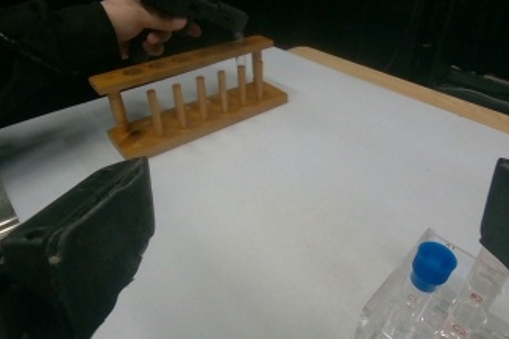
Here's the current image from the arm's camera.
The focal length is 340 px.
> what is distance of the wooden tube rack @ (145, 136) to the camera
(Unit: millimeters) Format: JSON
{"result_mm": 405}
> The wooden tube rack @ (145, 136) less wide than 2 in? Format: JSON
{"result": false}
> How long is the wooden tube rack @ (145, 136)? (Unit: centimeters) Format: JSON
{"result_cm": 20.2}
